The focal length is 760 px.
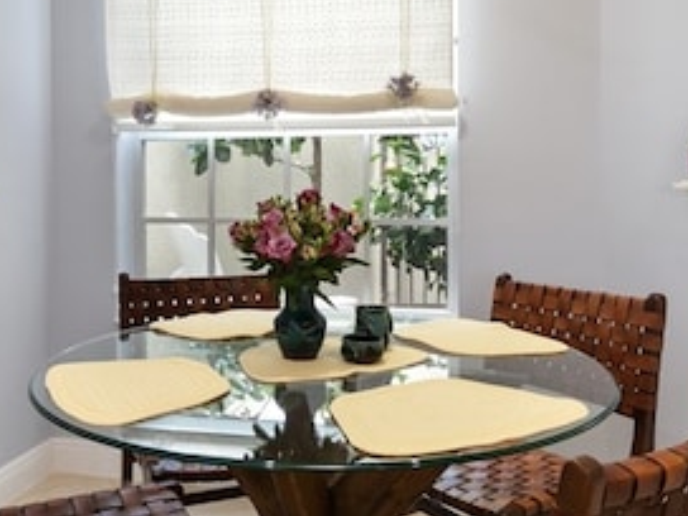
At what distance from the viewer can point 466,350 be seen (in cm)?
177

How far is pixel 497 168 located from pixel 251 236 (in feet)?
4.47

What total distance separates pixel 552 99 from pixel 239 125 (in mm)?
1141

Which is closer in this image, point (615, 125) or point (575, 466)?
point (575, 466)

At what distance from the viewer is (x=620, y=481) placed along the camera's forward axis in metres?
0.82

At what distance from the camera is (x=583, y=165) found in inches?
104

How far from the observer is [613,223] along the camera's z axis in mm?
2610

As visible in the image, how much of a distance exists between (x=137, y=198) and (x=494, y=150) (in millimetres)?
1403

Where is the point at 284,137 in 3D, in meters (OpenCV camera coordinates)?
(-0.24, -0.47, 2.91)

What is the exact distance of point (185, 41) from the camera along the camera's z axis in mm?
2819

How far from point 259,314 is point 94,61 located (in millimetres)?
1451

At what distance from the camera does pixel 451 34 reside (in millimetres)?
2654

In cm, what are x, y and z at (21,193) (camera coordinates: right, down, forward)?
(-122, -25, 278)

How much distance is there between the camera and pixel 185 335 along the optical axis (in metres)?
1.90

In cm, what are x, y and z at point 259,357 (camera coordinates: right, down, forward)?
(-19, 21, 168)

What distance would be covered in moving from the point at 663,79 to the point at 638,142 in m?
0.21

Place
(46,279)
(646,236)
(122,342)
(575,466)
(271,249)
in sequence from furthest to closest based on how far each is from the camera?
(46,279) → (646,236) → (122,342) → (271,249) → (575,466)

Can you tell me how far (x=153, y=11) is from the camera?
9.25 feet

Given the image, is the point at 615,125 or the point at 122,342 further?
the point at 615,125

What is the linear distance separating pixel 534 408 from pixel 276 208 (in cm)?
64

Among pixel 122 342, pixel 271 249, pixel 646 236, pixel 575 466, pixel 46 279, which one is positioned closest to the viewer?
pixel 575 466

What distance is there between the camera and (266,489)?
5.09ft

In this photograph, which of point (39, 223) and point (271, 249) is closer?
point (271, 249)
